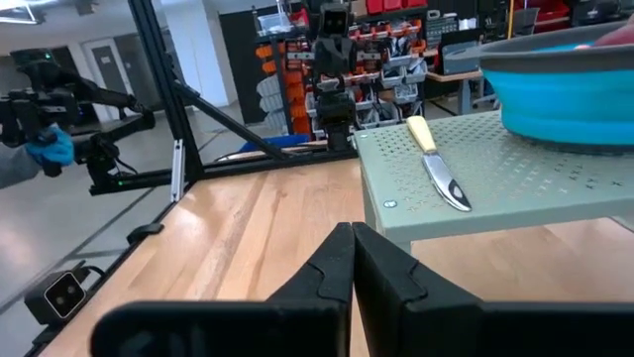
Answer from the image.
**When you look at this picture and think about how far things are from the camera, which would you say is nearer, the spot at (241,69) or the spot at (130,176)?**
The spot at (130,176).

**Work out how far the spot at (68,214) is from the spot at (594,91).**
approx 3.68 m

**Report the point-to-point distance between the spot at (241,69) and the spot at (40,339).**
I'd say 4.17 m.

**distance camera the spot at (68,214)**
About 2.91 m from the camera.

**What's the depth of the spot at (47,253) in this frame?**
Maybe 2.32 m.

